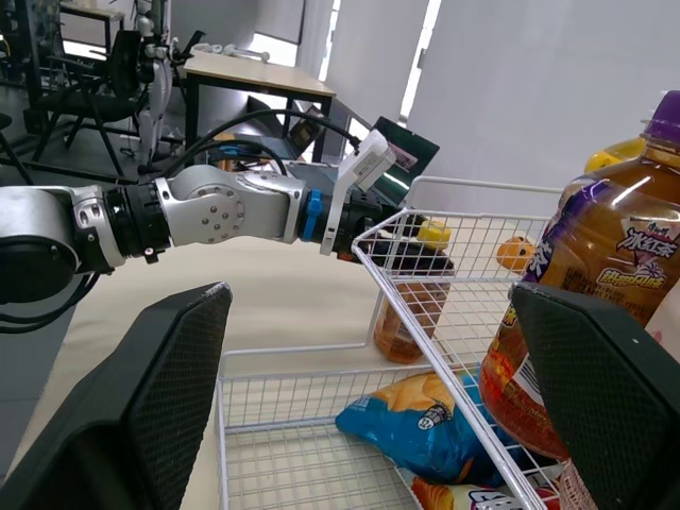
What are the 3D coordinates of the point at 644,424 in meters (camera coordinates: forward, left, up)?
(0.061, -0.045, -0.025)

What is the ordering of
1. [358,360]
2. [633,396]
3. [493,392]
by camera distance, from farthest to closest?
[358,360]
[493,392]
[633,396]

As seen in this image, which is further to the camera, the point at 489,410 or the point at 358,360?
the point at 358,360

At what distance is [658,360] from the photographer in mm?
64

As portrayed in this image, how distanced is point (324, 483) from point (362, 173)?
0.255 metres

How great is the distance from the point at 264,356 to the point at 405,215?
0.706 feet

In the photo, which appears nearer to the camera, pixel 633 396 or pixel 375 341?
pixel 633 396

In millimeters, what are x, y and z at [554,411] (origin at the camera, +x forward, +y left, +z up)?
(86, -44, -32)

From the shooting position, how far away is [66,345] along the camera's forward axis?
378 millimetres

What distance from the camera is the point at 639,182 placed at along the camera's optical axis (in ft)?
0.498

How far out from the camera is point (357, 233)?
1.263 ft

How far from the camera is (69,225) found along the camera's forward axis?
31.2 cm

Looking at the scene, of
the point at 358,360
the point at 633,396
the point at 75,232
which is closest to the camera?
the point at 633,396

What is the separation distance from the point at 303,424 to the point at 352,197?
0.681ft

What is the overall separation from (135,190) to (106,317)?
16.3 centimetres

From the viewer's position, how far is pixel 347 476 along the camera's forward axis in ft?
1.076

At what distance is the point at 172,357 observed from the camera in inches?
2.68

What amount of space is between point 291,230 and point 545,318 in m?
0.316

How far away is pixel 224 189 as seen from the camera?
345 millimetres

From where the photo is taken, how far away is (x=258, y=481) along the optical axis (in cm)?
31.4

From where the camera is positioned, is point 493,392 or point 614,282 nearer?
point 614,282

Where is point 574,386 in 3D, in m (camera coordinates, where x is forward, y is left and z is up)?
(0.078, -0.044, -0.024)
